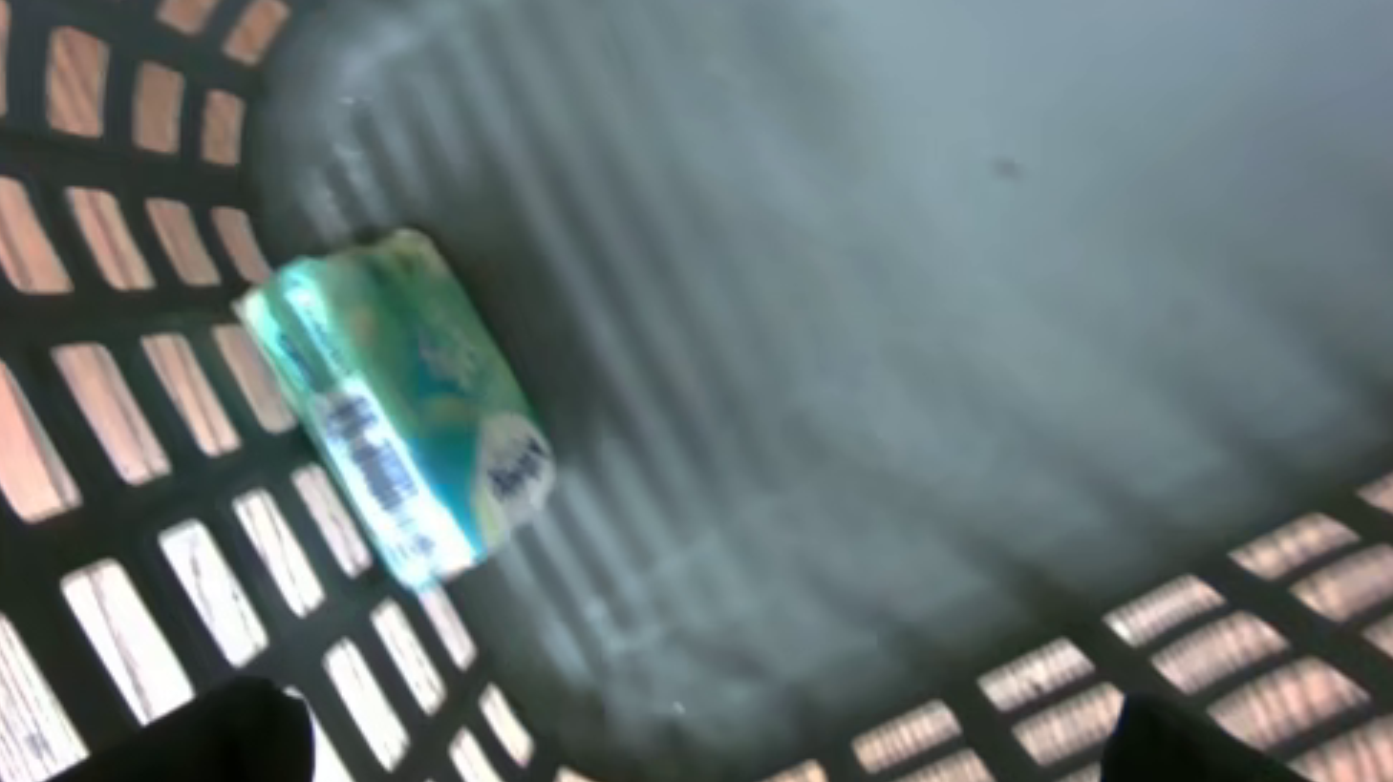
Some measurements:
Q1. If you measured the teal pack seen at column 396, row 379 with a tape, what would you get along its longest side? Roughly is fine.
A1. ~7 centimetres

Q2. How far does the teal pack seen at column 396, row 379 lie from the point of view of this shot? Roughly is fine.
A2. ~20 centimetres

